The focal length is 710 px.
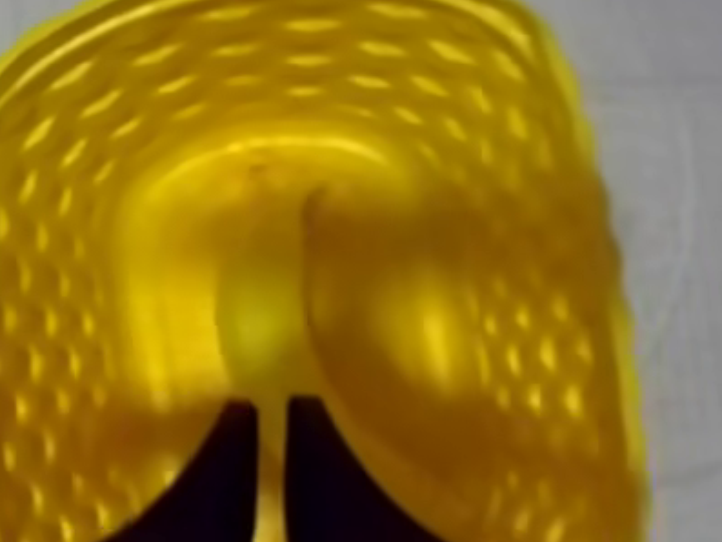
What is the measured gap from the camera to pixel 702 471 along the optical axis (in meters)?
0.270

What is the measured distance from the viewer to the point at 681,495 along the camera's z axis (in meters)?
0.268

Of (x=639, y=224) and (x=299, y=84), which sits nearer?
(x=299, y=84)

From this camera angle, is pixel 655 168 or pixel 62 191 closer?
pixel 62 191

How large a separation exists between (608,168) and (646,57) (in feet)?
0.198

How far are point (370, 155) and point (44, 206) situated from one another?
0.124 m

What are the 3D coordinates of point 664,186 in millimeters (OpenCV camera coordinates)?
(132, -37, 287)

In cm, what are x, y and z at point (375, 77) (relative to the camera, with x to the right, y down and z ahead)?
(0.6, -6.8, 24.2)

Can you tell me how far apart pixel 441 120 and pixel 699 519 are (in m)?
0.199

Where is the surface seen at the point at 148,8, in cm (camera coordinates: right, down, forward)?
(-5.9, -7.5, 18.3)

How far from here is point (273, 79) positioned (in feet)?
0.806

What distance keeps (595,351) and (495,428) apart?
0.244 feet

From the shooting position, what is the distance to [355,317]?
0.883 ft

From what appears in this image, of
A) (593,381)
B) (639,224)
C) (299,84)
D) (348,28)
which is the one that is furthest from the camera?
(639,224)

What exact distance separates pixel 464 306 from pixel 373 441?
0.061 m

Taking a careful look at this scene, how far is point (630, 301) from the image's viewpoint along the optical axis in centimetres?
27.9

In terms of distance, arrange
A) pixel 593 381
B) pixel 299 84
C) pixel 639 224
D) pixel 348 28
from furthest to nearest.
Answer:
pixel 639 224, pixel 299 84, pixel 348 28, pixel 593 381

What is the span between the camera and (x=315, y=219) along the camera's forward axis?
0.896 ft

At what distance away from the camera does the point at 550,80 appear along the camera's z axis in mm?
184

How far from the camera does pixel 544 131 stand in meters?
0.197

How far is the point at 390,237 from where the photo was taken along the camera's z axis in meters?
0.273

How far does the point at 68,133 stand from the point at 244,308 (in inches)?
3.73
